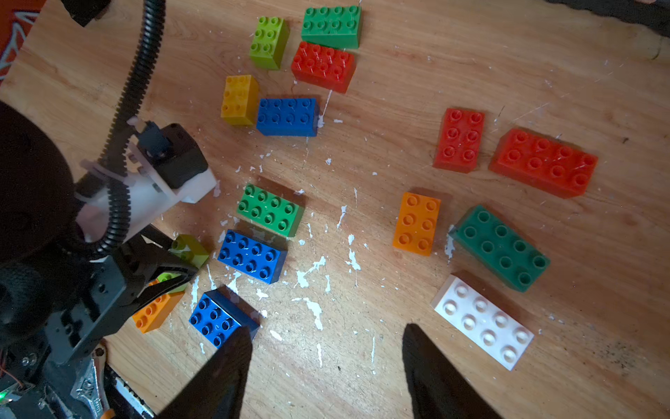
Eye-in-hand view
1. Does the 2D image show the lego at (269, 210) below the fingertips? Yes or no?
no
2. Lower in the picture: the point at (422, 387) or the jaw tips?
the point at (422, 387)
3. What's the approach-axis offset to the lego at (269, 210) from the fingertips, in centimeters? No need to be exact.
15
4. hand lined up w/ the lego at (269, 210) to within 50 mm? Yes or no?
no
